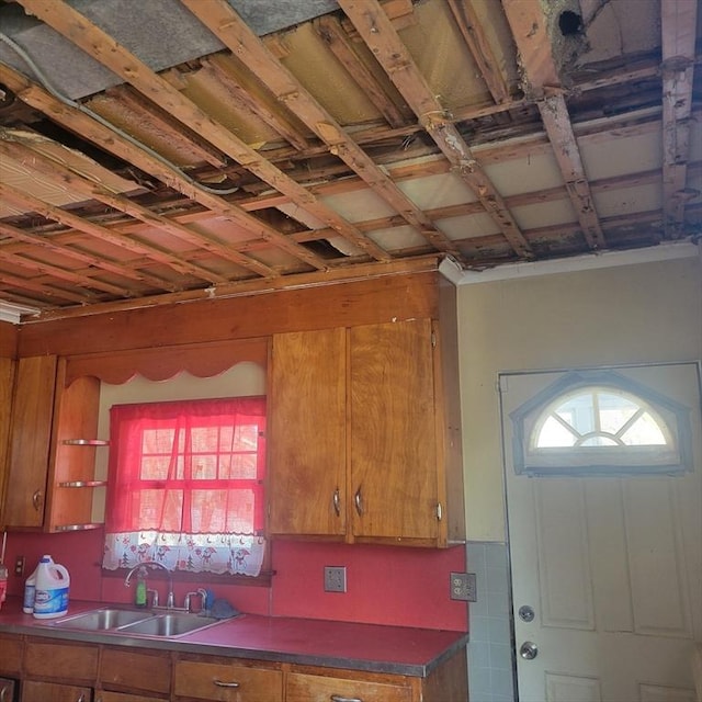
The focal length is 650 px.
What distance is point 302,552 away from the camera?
10.5 feet

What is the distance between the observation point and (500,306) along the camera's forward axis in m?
3.07

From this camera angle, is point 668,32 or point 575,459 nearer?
point 668,32

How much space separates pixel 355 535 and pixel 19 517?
204 centimetres

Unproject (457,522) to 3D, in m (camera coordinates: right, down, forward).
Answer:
(0.47, 0.76, 2.88)

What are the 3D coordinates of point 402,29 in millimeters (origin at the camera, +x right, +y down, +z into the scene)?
(118, -745, 1513)

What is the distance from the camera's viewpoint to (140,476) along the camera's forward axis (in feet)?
11.9

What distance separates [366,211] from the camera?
2.50 meters

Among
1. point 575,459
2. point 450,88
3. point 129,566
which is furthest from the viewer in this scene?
point 129,566

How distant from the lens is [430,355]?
2910 millimetres

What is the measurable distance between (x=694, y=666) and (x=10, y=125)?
288cm

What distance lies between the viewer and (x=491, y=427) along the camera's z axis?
2994mm

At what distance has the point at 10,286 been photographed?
3.43 m

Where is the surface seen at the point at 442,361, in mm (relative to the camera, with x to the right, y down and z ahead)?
(408, 46, 2912)

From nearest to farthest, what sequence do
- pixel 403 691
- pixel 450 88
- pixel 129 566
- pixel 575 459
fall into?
pixel 450 88
pixel 403 691
pixel 575 459
pixel 129 566

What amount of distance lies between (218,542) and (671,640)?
2095 millimetres

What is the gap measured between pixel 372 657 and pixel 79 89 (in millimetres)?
2115

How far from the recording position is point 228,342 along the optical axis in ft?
11.1

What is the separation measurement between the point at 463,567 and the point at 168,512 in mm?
1593

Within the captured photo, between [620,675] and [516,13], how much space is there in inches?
96.6

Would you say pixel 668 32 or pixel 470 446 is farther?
pixel 470 446

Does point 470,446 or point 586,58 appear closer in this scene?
point 586,58

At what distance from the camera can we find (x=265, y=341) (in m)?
3.31
